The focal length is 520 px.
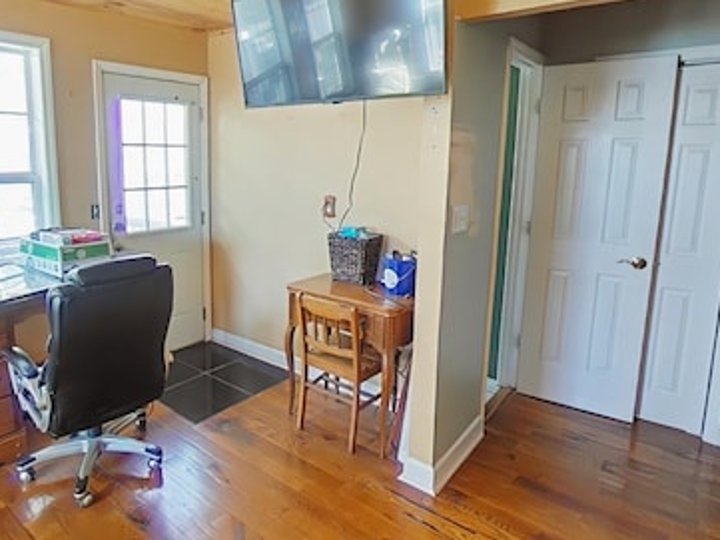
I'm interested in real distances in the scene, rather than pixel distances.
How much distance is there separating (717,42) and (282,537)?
2923mm

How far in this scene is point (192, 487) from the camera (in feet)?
7.33

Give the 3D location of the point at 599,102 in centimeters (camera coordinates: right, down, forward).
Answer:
(121, -90, 294)

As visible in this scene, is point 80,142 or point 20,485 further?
point 80,142

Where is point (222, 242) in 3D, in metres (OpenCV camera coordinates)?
(-1.04, -0.21, 3.68)

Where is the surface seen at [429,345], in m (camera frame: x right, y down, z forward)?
(0.26, 0.31, 2.31)

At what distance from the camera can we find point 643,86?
2829mm

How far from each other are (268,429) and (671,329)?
2146 millimetres

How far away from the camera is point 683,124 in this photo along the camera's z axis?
283 cm

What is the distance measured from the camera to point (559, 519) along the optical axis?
91.8 inches

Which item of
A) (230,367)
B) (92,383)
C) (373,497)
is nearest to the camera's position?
(92,383)

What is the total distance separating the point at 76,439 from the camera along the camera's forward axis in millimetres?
2289

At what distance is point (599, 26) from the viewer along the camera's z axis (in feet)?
9.47

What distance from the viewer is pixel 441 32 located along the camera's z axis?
6.00ft

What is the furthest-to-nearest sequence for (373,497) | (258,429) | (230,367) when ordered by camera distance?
(230,367)
(258,429)
(373,497)

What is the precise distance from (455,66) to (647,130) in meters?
1.35

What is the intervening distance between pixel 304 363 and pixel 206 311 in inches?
57.2

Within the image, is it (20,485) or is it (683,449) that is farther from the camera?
(683,449)

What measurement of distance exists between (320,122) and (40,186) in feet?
5.46

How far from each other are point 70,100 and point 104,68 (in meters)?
0.30

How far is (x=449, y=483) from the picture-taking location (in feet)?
8.14

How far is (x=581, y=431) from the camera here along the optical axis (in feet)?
10.0
